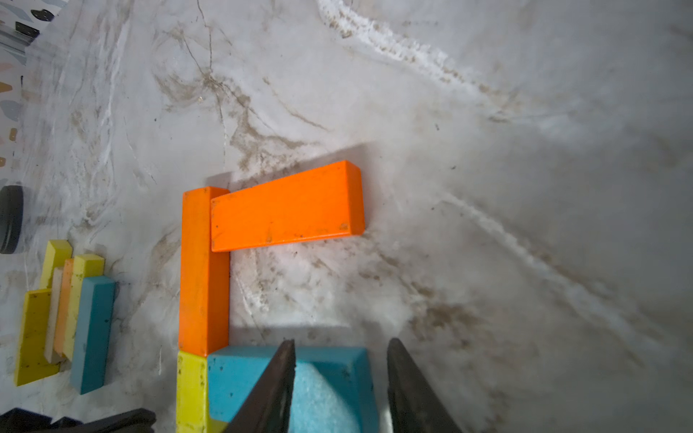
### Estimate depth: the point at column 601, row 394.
6.9 centimetres

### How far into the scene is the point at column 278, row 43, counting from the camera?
14.3 centimetres

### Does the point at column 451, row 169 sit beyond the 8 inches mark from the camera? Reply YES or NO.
NO

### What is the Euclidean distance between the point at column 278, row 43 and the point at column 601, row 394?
19.5 centimetres

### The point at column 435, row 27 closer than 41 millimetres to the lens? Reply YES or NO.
NO

